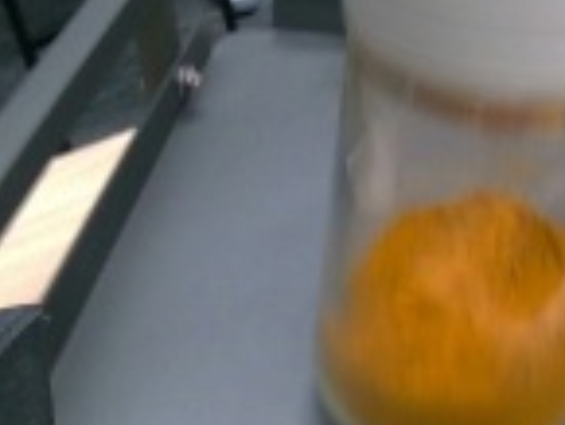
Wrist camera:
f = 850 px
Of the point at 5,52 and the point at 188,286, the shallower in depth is the point at 188,286.
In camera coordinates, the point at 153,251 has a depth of 0.245 m.
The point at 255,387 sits 0.209 m from the camera.
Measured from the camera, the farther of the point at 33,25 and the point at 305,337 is the point at 33,25.
